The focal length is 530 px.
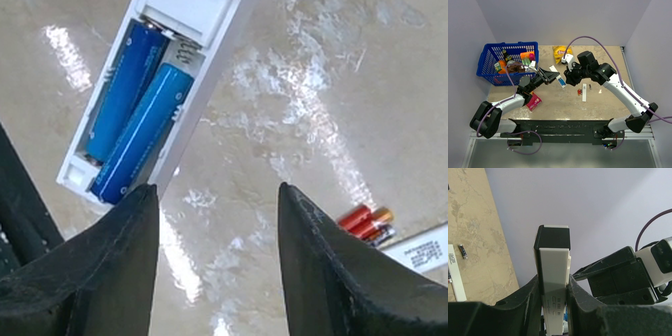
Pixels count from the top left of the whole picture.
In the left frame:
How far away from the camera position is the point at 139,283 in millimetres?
113

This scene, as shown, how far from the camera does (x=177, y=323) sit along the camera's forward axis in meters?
0.432

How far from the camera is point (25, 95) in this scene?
41.9 cm

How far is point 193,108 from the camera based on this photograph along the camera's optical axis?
151 millimetres

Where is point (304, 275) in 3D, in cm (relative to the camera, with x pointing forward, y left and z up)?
(10.2, -1.6, -2.0)

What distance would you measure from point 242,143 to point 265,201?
4.9cm

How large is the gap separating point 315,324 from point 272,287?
13.45 inches

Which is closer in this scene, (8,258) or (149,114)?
(149,114)

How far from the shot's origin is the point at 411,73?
0.404 m

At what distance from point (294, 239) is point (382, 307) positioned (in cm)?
5.1

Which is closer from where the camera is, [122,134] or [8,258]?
[122,134]

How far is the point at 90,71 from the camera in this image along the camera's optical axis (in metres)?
0.415

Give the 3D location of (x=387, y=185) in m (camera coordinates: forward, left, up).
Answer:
(0.414, -0.129, -0.013)

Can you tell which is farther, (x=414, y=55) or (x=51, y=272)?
(x=414, y=55)

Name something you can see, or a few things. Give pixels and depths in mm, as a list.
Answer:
- white back strip (427, 245): 412 mm

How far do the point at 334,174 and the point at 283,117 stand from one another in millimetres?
60

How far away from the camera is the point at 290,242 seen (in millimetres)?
122

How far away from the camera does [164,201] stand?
0.423 metres
